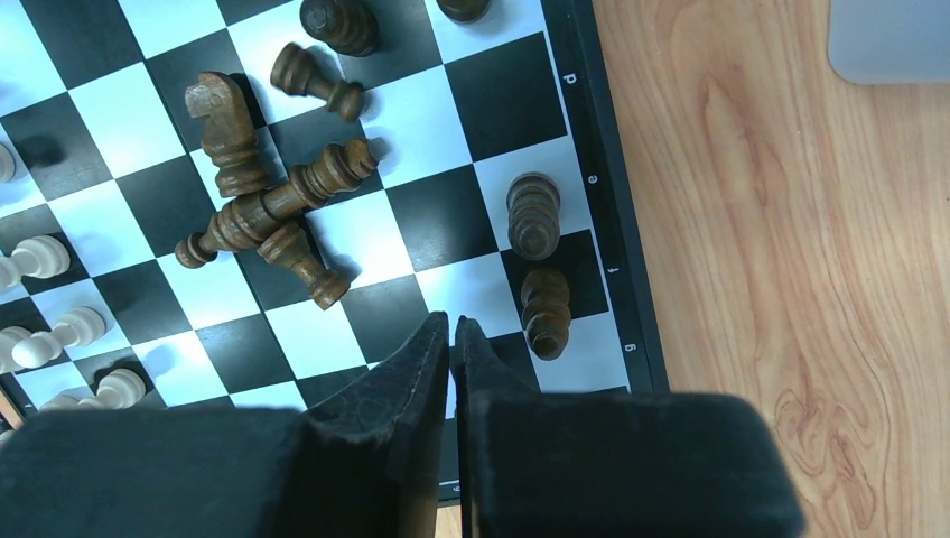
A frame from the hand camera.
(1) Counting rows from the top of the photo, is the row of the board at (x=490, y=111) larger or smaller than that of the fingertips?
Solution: Smaller
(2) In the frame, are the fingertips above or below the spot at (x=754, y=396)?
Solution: Above
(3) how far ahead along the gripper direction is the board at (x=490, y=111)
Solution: 0.053 meters
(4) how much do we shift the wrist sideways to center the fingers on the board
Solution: Right 0.012 meters
